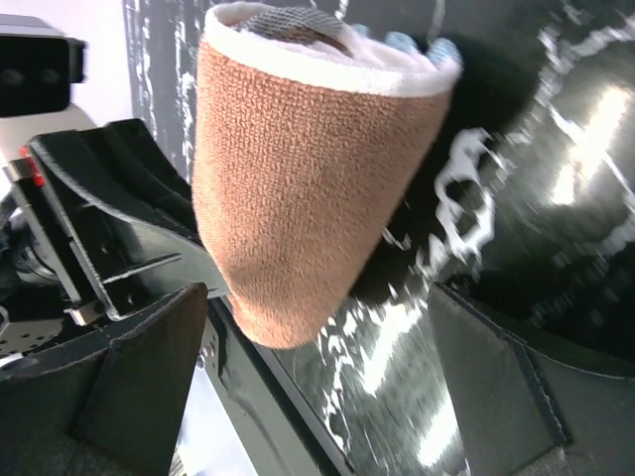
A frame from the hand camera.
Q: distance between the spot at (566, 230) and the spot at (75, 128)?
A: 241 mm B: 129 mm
A: 241 mm
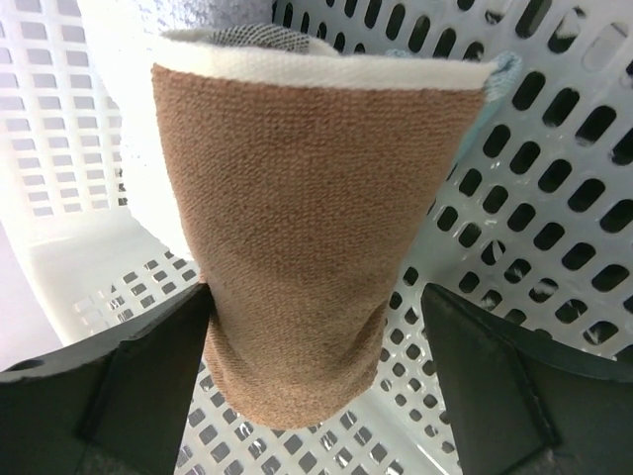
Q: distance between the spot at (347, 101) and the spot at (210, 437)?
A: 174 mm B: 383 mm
A: 174 mm
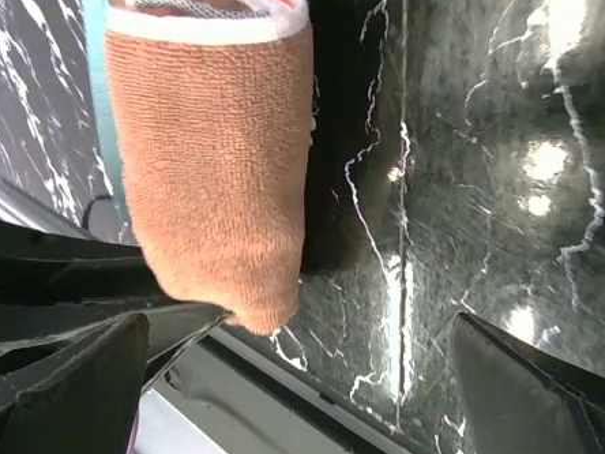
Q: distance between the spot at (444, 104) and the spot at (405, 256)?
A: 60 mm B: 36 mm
A: 60 mm
